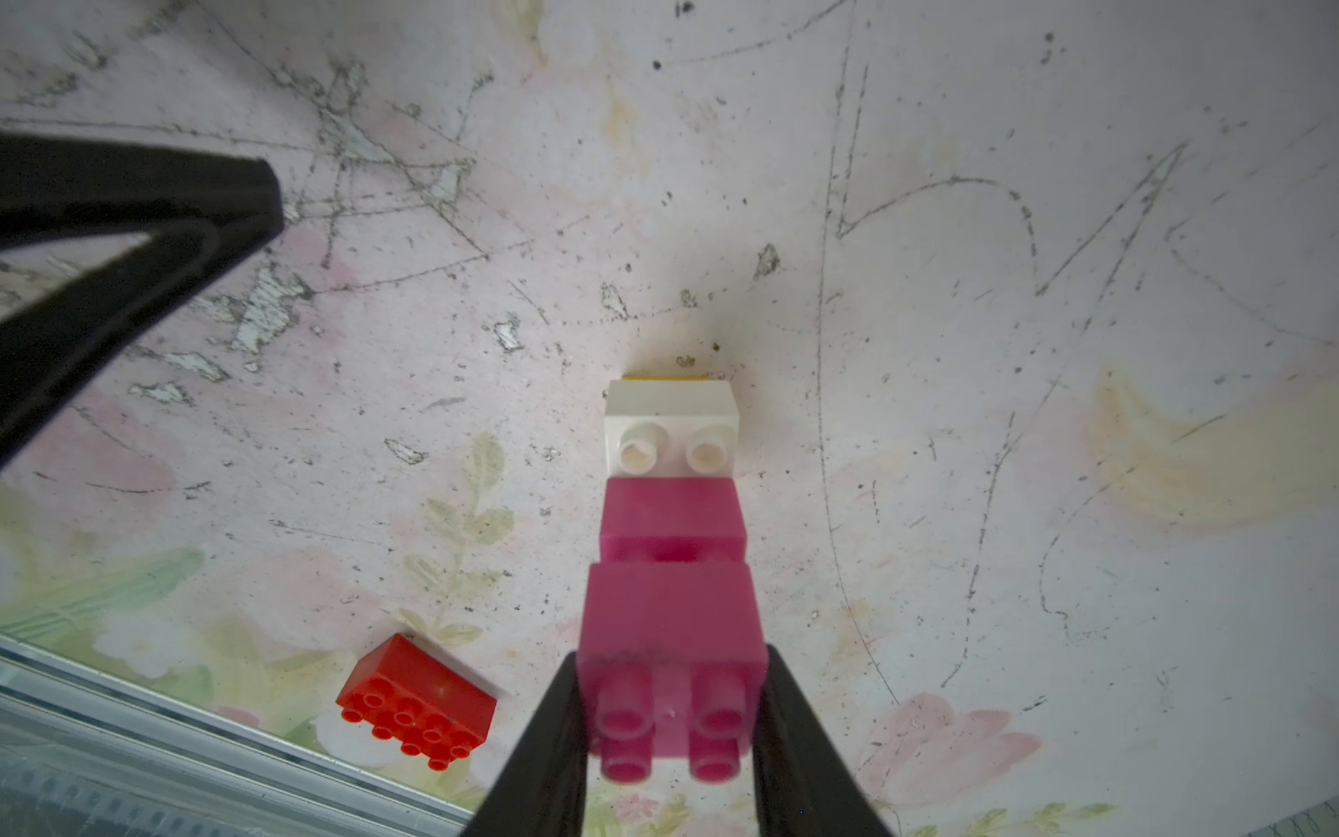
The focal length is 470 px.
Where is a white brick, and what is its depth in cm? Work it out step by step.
Position in the image: (674, 427)
Edges: (604, 425), (738, 427)
Span in pixels = √((738 − 604)² + (427 − 425)²) = 134 px
Actual span ≈ 3.2 cm
Depth = focal length × actual span ÷ span in pixels = 470 × 3.2 ÷ 134 = 11.2 cm
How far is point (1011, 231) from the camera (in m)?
0.147
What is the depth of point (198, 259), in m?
0.083
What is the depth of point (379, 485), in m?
0.185
